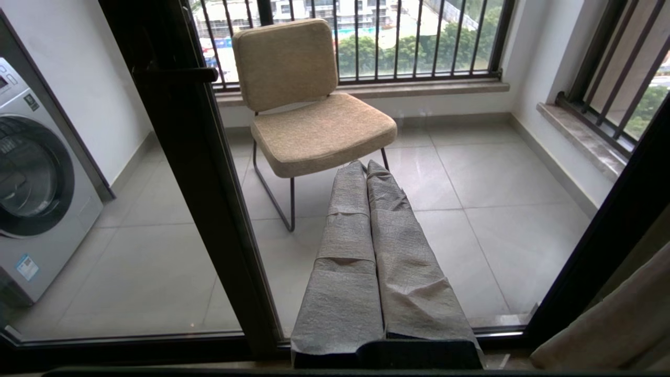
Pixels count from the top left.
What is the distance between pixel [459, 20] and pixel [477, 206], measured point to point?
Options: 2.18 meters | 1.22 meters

1.22 meters

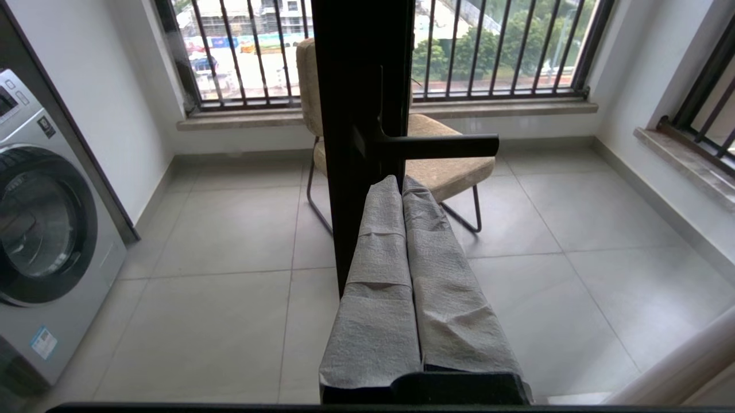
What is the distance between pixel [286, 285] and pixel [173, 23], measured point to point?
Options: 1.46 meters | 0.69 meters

1.46 meters

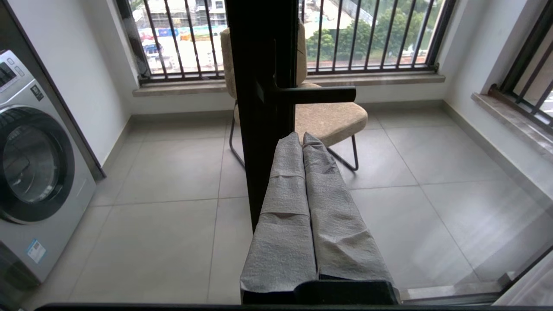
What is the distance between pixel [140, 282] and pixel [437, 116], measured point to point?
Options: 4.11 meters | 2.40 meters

2.40 meters

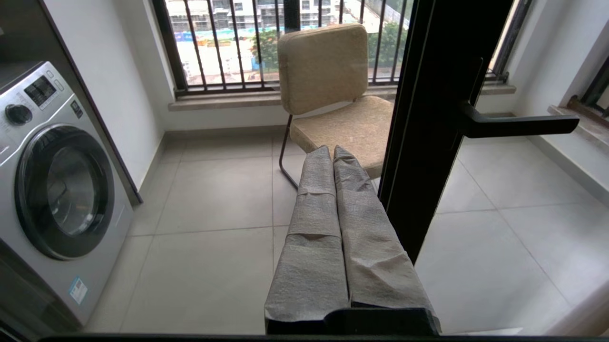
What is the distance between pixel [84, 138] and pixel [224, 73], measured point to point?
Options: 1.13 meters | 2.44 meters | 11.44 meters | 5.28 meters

1.13 meters

